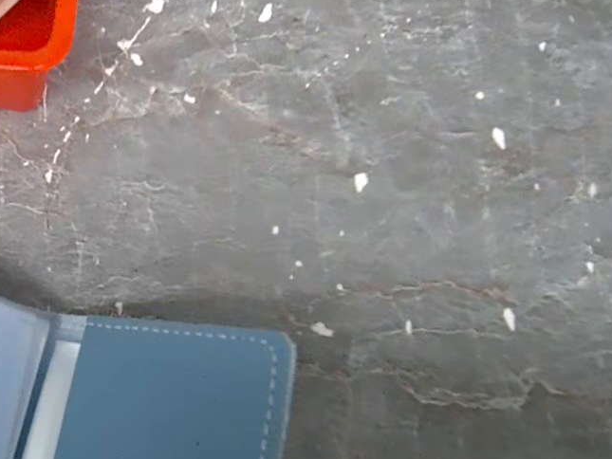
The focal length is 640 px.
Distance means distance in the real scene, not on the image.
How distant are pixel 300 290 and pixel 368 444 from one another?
0.151ft

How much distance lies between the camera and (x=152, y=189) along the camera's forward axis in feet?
0.639

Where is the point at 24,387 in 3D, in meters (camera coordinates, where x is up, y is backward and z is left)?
(-0.037, -0.146, 0.070)

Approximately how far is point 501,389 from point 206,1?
0.485 feet

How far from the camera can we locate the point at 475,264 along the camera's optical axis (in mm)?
226

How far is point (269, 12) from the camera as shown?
0.750 feet

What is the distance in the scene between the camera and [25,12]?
19.1 cm

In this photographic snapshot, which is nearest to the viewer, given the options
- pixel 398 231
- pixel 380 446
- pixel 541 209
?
pixel 380 446

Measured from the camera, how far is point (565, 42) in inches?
10.44

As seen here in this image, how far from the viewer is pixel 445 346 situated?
21.4 cm

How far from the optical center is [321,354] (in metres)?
0.199

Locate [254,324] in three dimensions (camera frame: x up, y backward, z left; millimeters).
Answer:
(-27, -194, 16)

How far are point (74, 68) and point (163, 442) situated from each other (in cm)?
11.9

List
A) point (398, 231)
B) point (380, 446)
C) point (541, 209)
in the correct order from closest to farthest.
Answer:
point (380, 446)
point (398, 231)
point (541, 209)

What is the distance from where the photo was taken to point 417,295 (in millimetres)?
216

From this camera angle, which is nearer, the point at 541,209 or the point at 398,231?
the point at 398,231

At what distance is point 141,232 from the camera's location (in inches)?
7.46

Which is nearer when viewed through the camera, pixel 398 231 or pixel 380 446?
pixel 380 446

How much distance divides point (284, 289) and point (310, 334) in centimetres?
1.5

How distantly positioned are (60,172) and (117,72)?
3.7 centimetres

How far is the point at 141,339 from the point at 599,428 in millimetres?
146

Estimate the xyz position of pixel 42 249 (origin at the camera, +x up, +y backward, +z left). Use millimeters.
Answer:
(-5, -177, 77)
